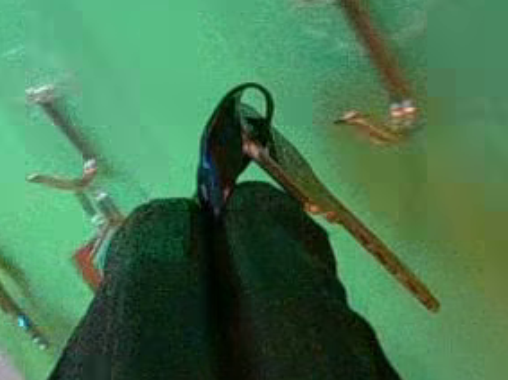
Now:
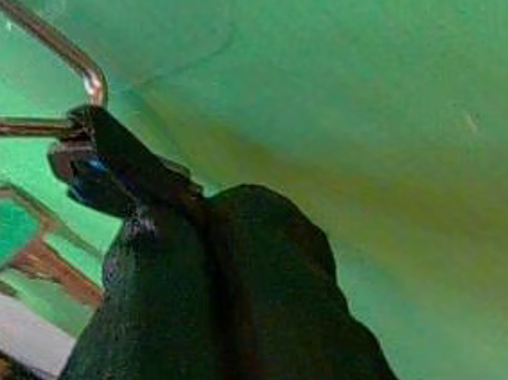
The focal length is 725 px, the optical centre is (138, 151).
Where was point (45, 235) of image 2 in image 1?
hidden
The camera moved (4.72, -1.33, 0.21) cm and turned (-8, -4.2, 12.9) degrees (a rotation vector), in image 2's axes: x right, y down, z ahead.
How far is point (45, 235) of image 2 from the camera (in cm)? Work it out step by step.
In image 1: hidden, so can't triangulate
Depth by eye ≈ 18.8 cm
